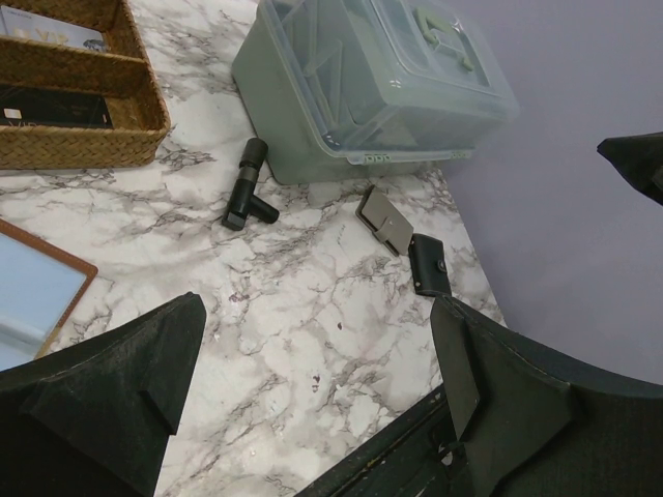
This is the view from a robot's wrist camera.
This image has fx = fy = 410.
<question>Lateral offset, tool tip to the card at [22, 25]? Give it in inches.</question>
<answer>Left 11.3 inches</answer>
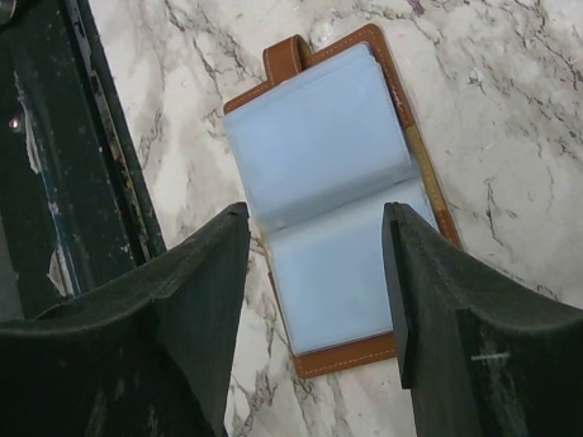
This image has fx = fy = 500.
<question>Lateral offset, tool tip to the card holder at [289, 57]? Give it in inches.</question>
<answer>Left 0.7 inches</answer>
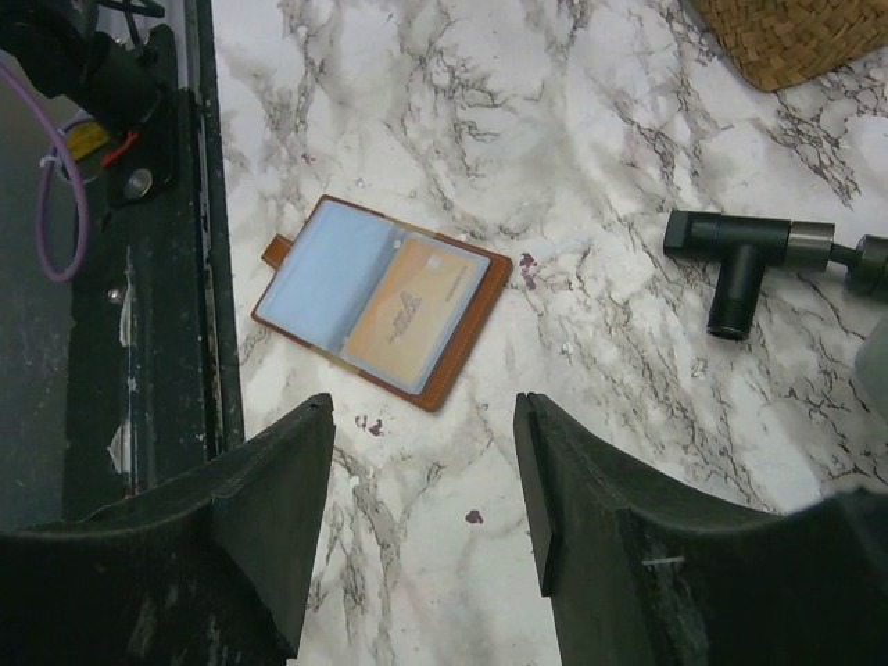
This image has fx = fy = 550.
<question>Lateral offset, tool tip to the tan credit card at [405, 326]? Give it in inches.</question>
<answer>Left 0.8 inches</answer>
